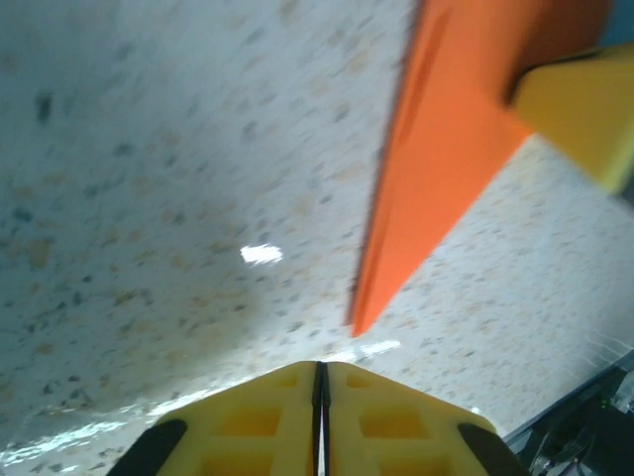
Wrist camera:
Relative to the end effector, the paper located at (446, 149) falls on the right.
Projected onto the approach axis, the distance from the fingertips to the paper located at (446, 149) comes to 5 cm.
